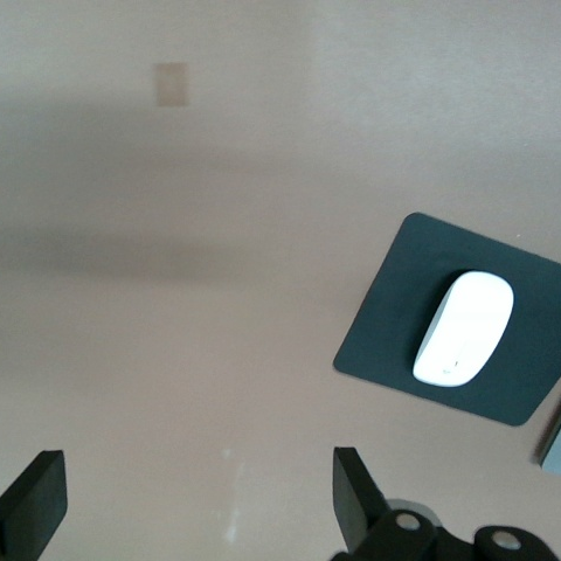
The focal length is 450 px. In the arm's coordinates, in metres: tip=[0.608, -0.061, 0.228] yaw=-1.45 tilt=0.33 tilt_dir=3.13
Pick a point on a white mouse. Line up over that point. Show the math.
White mouse: at (469, 321)
Going straight down, the gripper lands at: (229, 244)
Offset right in the image ≈ 0.200 m
Offset up in the image ≈ -0.062 m
Image right, in the arm's axes = (cos(yaw), sin(yaw)) = (cos(-1.45), sin(-1.45)) = (0.121, -0.993)
Image up, in the arm's axes = (-sin(yaw), cos(yaw)) = (0.993, 0.121)
Move = offset right × image right + offset up × image up = 0.200 × (0.121, -0.993) + (-0.062) × (0.993, 0.121) = (-0.037, -0.206) m
Target = tip + move = (0.608, -0.061) + (-0.037, -0.206) = (0.571, -0.267) m
Length of the move = √((-0.037)² + (-0.206)²) = 0.209 m
Lined up already (within 0.02 m)? 0.209 ≥ 0.02, so no
